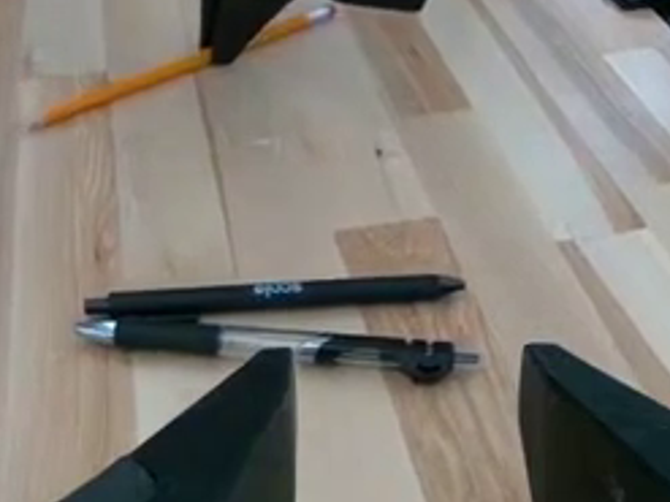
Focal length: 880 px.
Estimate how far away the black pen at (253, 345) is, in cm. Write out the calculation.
Actual size ≈ 14.6 cm
Endpoints: (77, 329), (474, 365)
Size in the image = √((474 - 77)² + (365 - 329)²) = 399 px
Depth = focal length · actual size / size in the image = 880 · 14.6 / 399 = 32.2 cm
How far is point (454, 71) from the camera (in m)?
0.47
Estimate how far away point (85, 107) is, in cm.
43.3
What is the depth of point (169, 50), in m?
0.48
